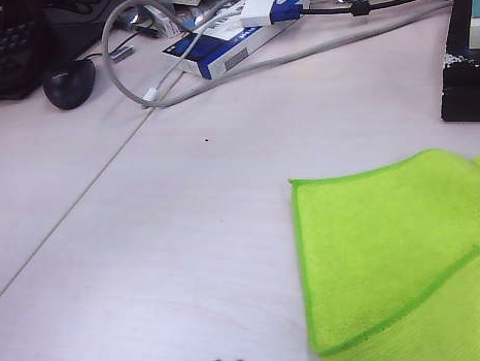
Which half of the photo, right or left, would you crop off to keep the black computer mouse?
Right
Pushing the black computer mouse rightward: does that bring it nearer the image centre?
Yes
